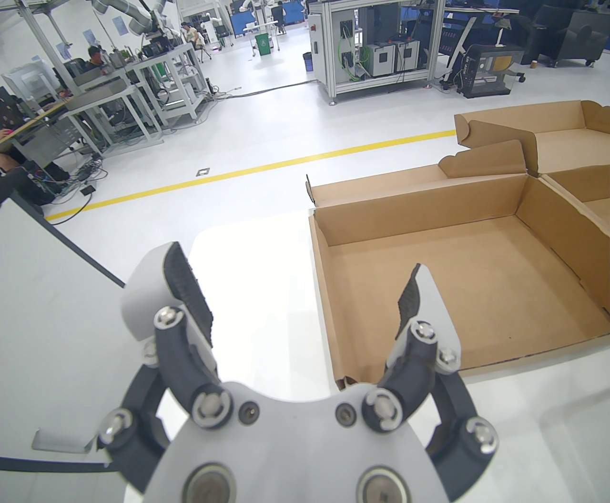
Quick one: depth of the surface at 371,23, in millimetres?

2478 mm

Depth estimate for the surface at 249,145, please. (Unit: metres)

2.352 m

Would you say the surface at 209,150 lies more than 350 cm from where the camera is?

No

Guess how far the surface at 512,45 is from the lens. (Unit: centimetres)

198.8 cm

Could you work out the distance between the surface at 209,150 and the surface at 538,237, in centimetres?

278.4 cm

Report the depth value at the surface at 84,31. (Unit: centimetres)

371.7 cm

